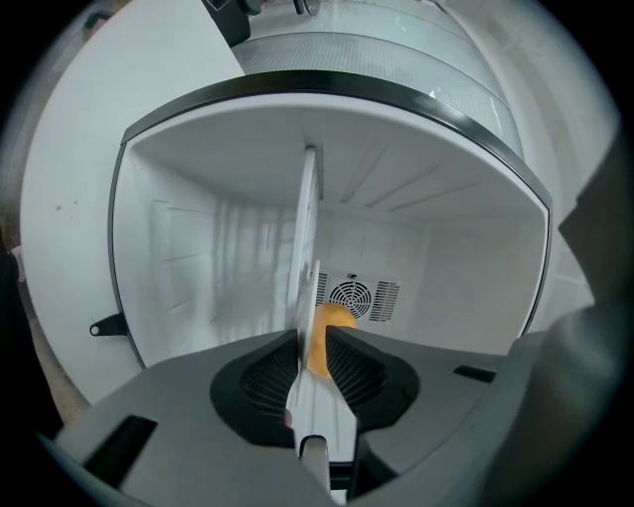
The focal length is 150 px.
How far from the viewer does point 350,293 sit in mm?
274

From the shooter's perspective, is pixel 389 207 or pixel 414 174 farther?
pixel 389 207

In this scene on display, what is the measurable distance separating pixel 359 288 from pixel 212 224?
0.28m

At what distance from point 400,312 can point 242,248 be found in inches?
13.39

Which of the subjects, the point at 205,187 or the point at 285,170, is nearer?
the point at 285,170

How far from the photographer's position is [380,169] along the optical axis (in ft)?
0.33

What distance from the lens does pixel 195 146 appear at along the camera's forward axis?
80 millimetres

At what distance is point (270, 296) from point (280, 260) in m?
0.07

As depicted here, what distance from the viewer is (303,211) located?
0.315ft

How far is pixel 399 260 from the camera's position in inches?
10.33

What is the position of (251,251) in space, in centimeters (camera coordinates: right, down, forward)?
(-12.4, -0.5, 26.6)

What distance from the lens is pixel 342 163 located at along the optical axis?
0.10 m

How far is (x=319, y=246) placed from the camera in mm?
269

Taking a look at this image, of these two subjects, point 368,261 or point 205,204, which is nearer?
point 205,204

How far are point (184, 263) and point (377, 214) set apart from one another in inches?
12.18

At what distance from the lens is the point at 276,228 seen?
0.26 m

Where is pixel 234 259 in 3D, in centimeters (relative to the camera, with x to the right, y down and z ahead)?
(-15.6, 1.2, 26.0)
